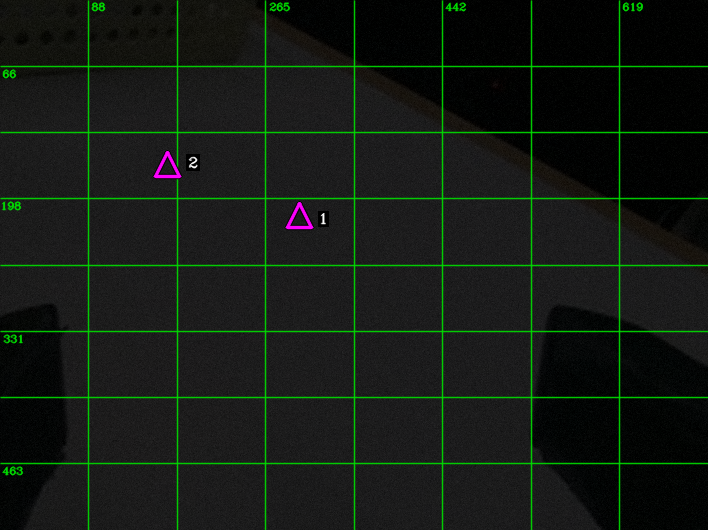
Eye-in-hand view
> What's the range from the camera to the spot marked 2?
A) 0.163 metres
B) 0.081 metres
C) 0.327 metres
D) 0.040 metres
C) 0.327 metres
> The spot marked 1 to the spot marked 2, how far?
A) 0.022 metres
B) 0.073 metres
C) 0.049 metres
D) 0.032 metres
B) 0.073 metres
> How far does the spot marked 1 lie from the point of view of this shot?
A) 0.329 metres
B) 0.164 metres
A) 0.329 metres
